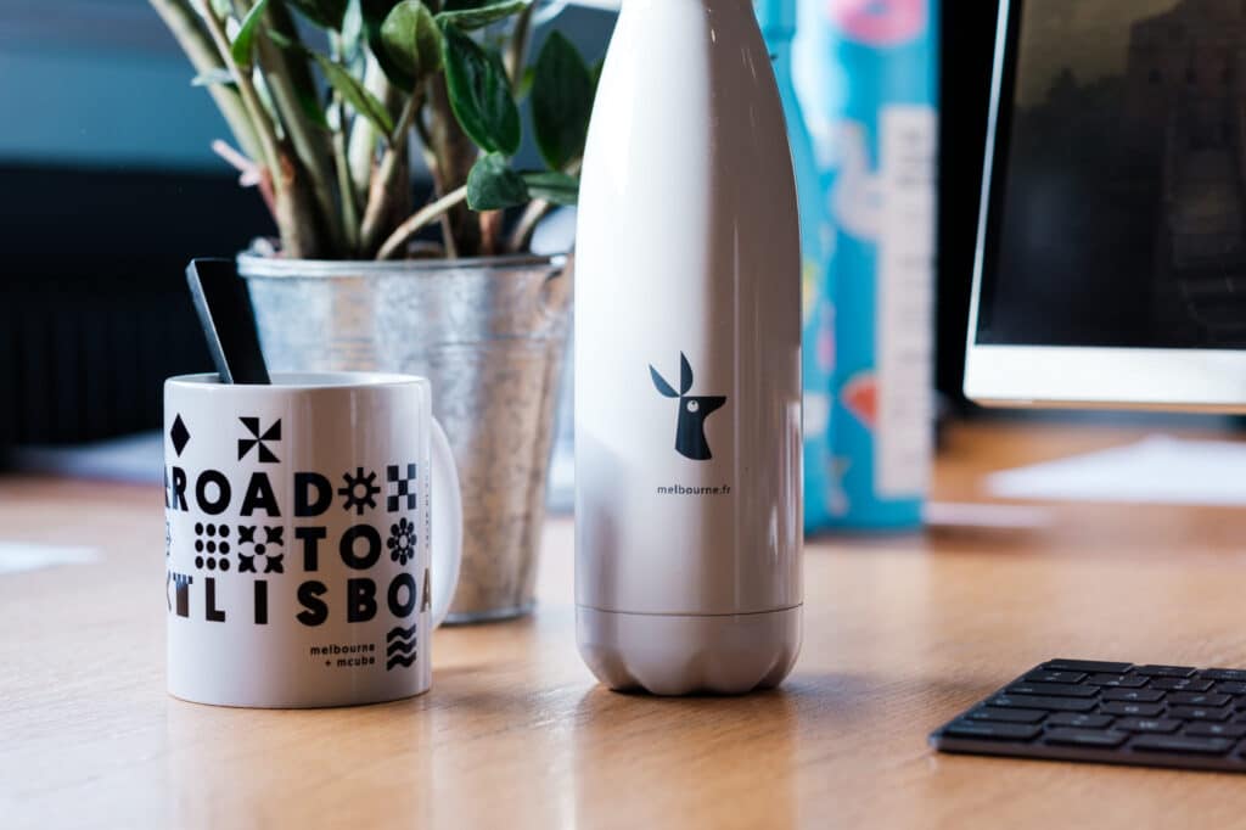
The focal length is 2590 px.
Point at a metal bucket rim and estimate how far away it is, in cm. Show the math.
Location: (381, 268)
Endpoints: (240, 268), (566, 263)
Size in pixels = √((566 - 240)² + (268 - 263)²) = 326 px
True size ≈ 11.6 cm
Distance = focal length × true size / size in pixels = 2590 × 11.6 / 326 = 92.2 cm
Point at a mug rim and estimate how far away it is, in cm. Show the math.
Location: (302, 381)
Endpoints: (164, 383), (428, 381)
Size in pixels = √((428 - 164)² + (383 - 381)²) = 264 px
True size ≈ 8.6 cm
Distance = focal length × true size / size in pixels = 2590 × 8.6 / 264 = 84.4 cm
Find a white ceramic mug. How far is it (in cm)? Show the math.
Location: (307, 537)
Endpoints: (295, 705), (316, 375)
Size in pixels = √((316 - 295)² + (705 - 375)²) = 331 px
True size ≈ 10.0 cm
Distance = focal length × true size / size in pixels = 2590 × 10.0 / 331 = 78.2 cm
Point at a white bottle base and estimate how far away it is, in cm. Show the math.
Location: (690, 651)
Endpoints: (581, 649), (797, 651)
Size in pixels = √((797 - 581)² + (651 - 649)²) = 216 px
True size ≈ 6.6 cm
Distance = focal length × true size / size in pixels = 2590 × 6.6 / 216 = 79.1 cm
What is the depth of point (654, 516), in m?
0.791
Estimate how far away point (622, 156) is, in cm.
79.0
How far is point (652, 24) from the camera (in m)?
0.789
